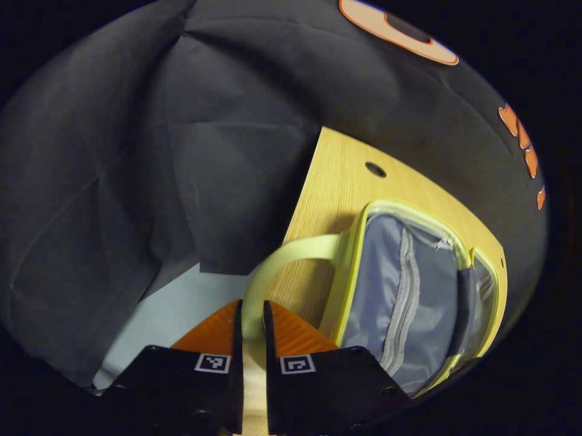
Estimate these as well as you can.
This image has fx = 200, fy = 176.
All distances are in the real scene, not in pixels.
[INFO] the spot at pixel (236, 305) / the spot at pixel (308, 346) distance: 7.0 centimetres
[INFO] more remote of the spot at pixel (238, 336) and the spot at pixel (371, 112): The spot at pixel (371, 112)
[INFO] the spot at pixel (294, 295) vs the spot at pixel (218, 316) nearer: The spot at pixel (218, 316)
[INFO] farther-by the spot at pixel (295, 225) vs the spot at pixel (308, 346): 18.8 centimetres
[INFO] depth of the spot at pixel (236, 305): 12.7 centimetres
